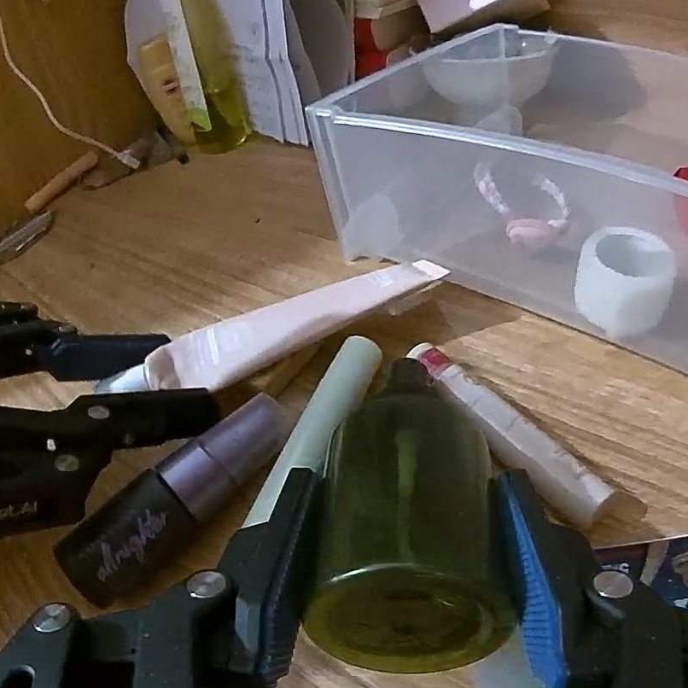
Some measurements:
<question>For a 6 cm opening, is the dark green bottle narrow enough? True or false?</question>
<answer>True.</answer>
